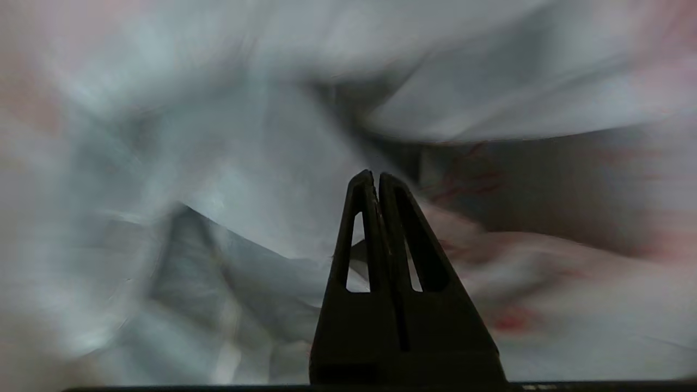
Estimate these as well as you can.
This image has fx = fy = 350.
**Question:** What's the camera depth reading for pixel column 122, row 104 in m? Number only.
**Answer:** 0.190

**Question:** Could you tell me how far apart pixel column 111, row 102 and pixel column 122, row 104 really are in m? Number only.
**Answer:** 0.006

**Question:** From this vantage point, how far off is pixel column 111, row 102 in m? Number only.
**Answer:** 0.189

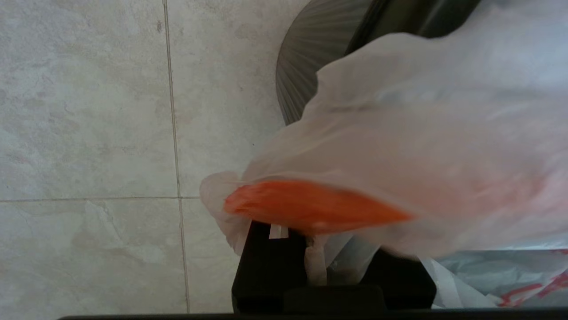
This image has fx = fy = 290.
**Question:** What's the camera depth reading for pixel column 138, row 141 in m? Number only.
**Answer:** 0.323

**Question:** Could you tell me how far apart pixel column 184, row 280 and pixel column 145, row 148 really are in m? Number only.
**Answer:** 0.208

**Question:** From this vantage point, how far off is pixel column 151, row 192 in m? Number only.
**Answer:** 0.351

